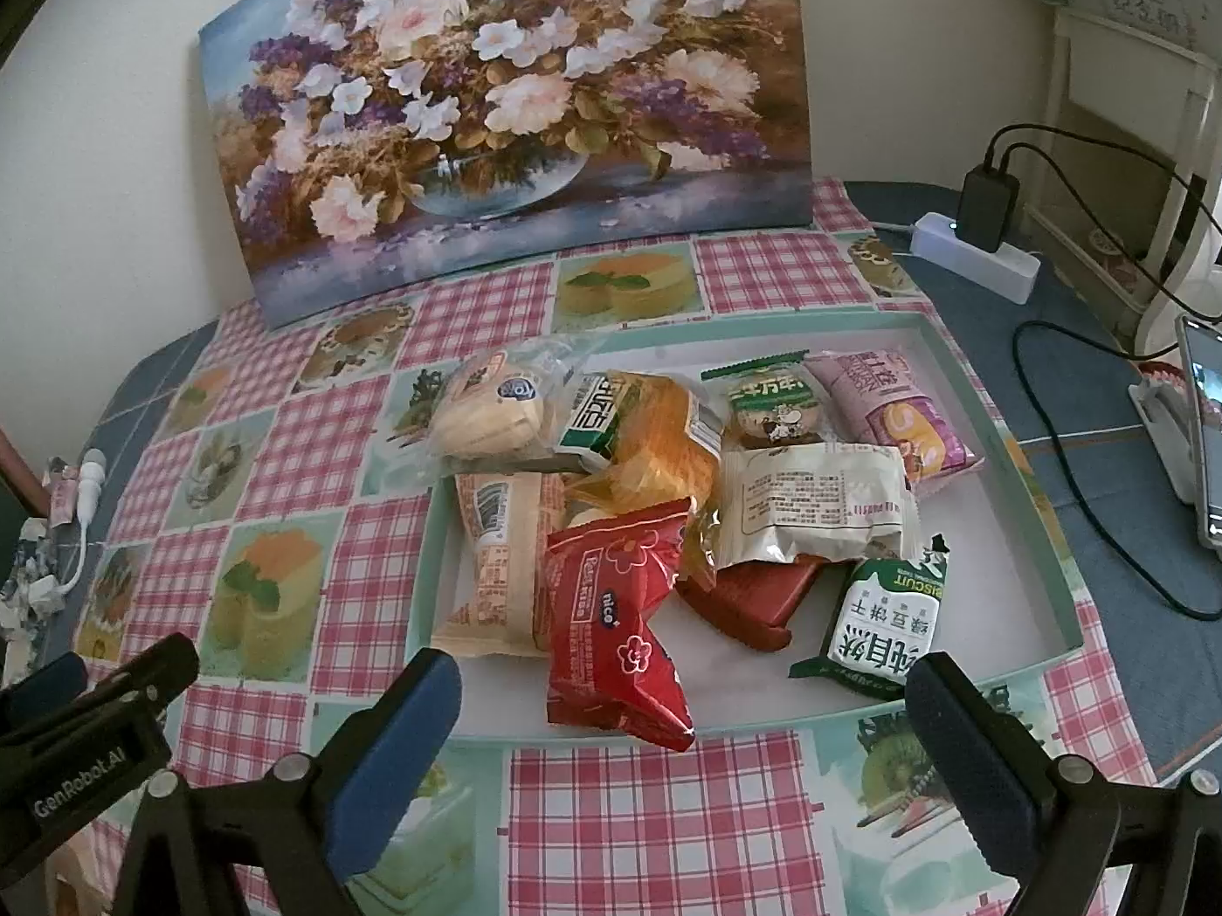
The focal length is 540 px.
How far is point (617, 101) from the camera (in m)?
0.36
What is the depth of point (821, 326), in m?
0.32
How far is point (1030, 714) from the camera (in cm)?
19.1
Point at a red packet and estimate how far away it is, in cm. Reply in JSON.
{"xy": [608, 572], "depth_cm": 18.0}
